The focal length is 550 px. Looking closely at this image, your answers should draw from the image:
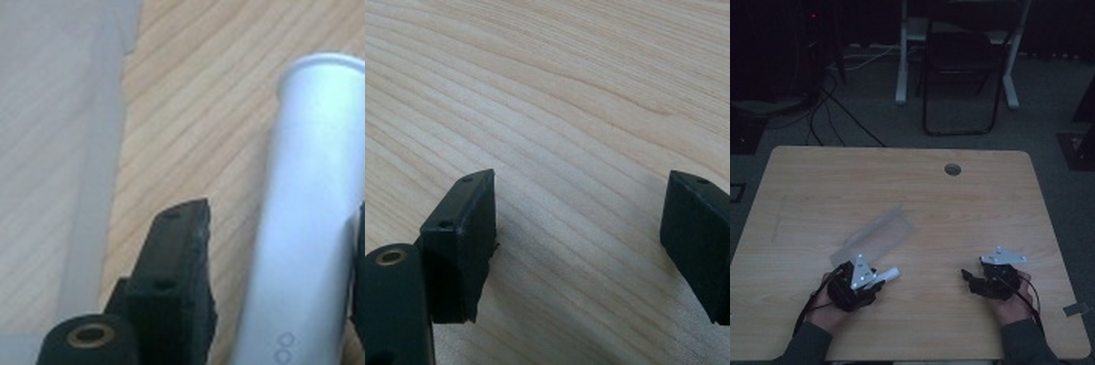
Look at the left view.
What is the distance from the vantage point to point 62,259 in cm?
13.8

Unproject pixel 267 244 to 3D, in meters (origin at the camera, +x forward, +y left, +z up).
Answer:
(0.108, -0.017, -0.012)

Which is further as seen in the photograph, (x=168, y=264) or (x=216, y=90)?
(x=216, y=90)

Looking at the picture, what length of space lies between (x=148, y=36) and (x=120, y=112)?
1.21 inches

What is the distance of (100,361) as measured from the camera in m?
0.065

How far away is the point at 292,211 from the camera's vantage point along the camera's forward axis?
0.360 feet

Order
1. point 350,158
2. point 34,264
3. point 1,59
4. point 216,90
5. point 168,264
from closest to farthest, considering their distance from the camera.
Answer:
point 168,264 → point 350,158 → point 34,264 → point 216,90 → point 1,59

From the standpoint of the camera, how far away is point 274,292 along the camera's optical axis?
10.1 cm

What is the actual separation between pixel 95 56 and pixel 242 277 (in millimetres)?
88

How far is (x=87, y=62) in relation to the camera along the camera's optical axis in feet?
0.575

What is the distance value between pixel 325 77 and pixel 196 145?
1.66 inches

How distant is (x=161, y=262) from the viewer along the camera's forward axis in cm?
8.0

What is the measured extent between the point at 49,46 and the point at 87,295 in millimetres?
88

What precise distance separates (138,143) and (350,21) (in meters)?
0.073

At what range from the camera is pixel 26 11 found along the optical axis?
19.4cm

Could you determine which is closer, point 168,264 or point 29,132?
point 168,264

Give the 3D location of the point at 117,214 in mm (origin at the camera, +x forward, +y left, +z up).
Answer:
(143, 16, -8)

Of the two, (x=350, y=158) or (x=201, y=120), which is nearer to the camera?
(x=350, y=158)

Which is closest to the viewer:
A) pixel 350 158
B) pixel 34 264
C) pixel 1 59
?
pixel 350 158

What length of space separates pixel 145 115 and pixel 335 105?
0.195 ft

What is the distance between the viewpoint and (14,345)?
5.05 inches

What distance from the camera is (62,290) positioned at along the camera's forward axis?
0.134 metres

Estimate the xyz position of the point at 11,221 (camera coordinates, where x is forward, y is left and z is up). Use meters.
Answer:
(0.148, 0.044, -0.011)
